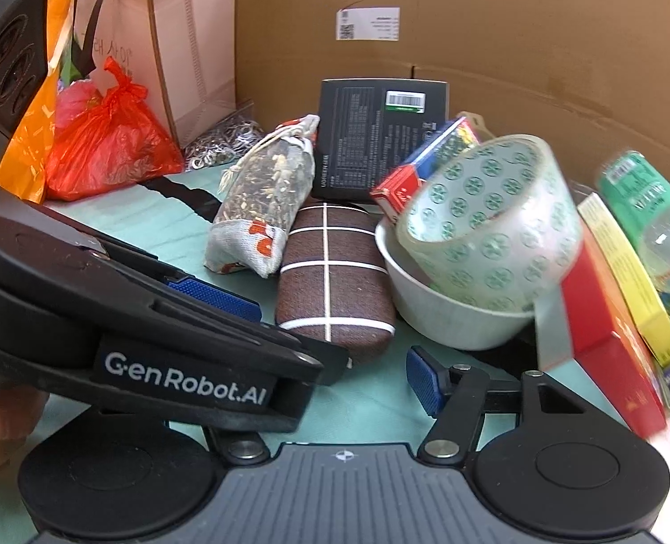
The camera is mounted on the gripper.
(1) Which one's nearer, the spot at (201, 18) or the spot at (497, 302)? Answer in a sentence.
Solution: Between the spot at (201, 18) and the spot at (497, 302), the lens is nearest to the spot at (497, 302).
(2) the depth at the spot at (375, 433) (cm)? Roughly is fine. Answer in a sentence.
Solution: By my estimate, the spot at (375, 433) is 14 cm from the camera.
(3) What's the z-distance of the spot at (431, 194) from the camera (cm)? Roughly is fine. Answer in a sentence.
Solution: In this image, the depth of the spot at (431, 194) is roughly 18 cm.
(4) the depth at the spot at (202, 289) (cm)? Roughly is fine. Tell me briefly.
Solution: The spot at (202, 289) is at a depth of 15 cm.
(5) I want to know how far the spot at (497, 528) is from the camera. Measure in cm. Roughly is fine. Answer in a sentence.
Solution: Along the camera's viewing axis, the spot at (497, 528) is 3 cm out.
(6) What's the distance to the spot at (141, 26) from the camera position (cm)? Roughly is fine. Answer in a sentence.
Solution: From the viewpoint of this photo, the spot at (141, 26) is 23 cm away.
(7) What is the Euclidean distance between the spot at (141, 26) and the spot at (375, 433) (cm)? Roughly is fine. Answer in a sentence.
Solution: As the crow flies, the spot at (141, 26) to the spot at (375, 433) is 41 cm.
